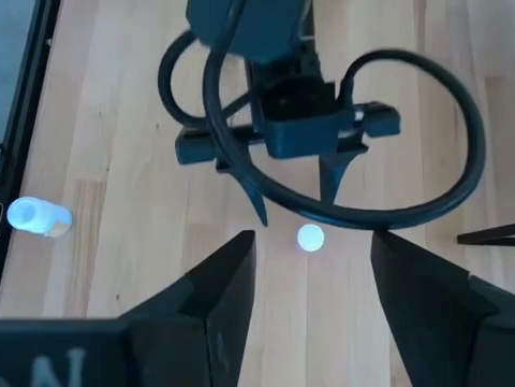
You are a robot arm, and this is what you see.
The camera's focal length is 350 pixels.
Operator: Suppose the picture is spun 180°: on which side of the pale round bottle cap seen at (310, 234) does the white bottle seen at (38, 216) land, right or left?
Robot: Right
Operator: If this photo were rotated 90 degrees counterclockwise, would the pale round bottle cap seen at (310, 234) end up below or above the white bottle seen at (38, 216)?
Robot: Above
